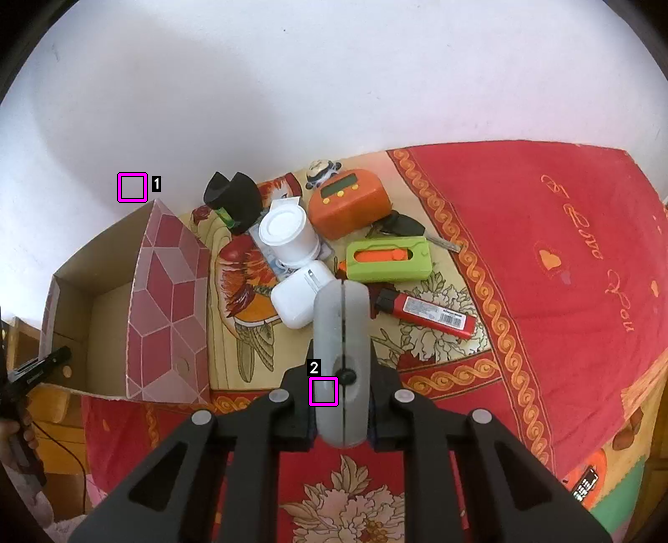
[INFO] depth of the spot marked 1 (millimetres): 240
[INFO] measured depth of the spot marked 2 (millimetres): 72
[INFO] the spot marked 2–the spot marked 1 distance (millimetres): 350
